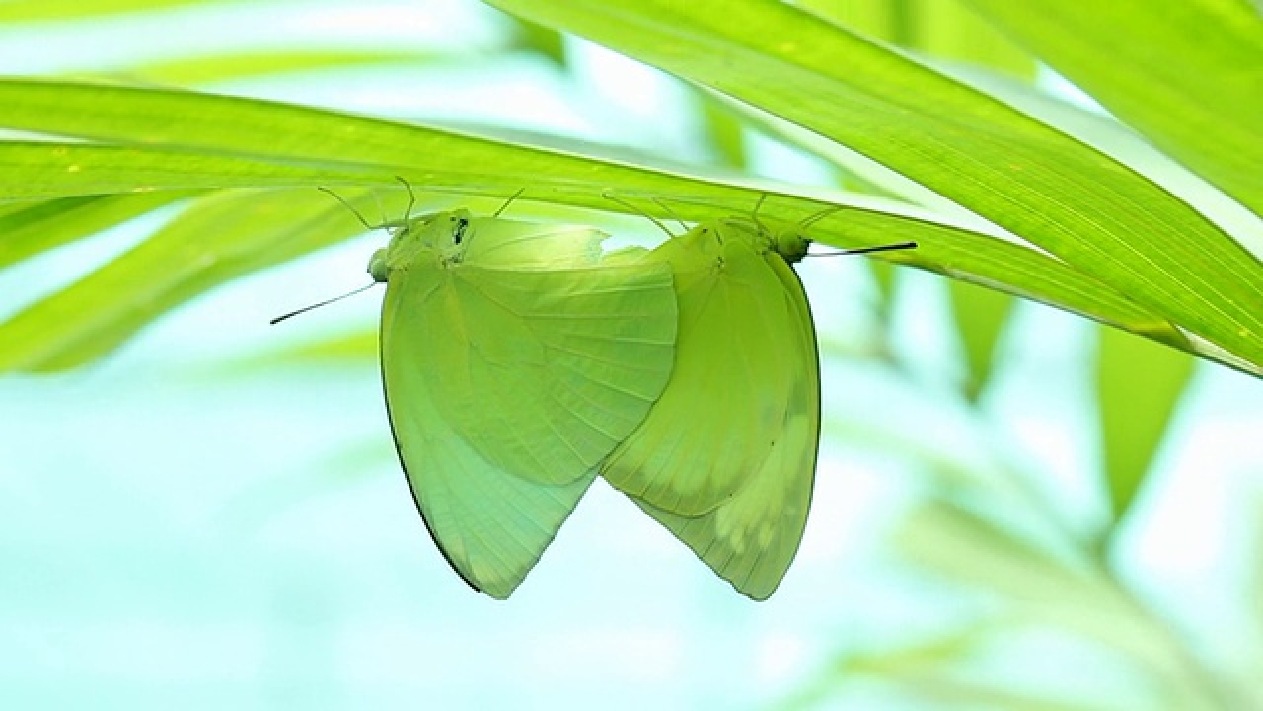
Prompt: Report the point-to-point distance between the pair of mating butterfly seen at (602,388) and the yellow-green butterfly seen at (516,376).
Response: Approx. 1.6 centimeters

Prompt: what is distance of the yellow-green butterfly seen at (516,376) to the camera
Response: Approx. 22.6 centimeters

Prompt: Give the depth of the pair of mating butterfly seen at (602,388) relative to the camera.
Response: Approx. 21.3 centimeters

